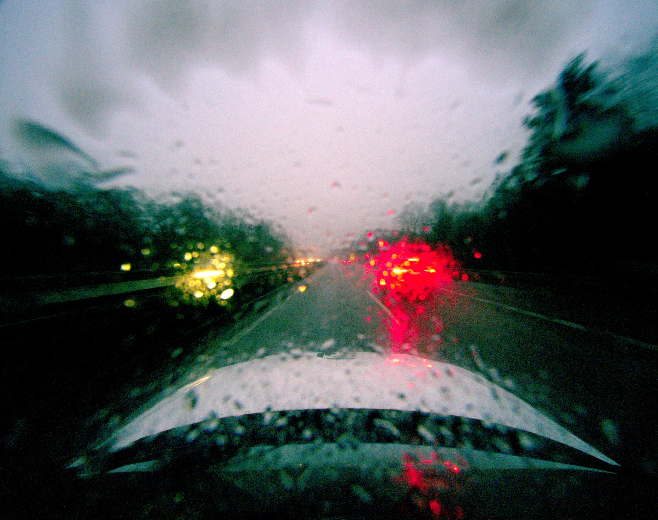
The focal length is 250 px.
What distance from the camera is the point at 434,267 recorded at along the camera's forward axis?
8984 millimetres

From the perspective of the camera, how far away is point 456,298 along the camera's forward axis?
8697 mm

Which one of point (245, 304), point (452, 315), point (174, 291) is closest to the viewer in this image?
point (174, 291)

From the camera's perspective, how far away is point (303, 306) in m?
8.08

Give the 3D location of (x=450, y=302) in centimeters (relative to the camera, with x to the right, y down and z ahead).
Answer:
(412, 153, 866)

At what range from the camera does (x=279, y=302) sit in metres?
8.83

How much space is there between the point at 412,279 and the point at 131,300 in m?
8.00

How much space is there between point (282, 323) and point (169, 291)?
2.84m

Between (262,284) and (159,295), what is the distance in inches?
336

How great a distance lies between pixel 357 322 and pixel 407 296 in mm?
3690

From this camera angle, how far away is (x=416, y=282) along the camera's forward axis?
892 centimetres

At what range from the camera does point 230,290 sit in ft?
32.1

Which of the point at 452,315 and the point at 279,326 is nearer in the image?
the point at 279,326

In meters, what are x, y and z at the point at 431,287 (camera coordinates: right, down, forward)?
(3.51, 1.04, 8.83)

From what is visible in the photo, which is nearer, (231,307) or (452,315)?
(452,315)

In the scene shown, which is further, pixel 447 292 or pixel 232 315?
pixel 447 292

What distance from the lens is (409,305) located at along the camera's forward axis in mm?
8496

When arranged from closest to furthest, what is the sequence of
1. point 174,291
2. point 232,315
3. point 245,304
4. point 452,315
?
point 174,291, point 452,315, point 232,315, point 245,304

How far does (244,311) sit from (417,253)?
6198 mm

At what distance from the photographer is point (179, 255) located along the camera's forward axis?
45463mm

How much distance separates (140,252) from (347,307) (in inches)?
1671

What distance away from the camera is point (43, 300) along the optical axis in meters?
3.52

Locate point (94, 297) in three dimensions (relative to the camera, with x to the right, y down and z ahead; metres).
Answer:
(-4.51, 0.72, 4.64)
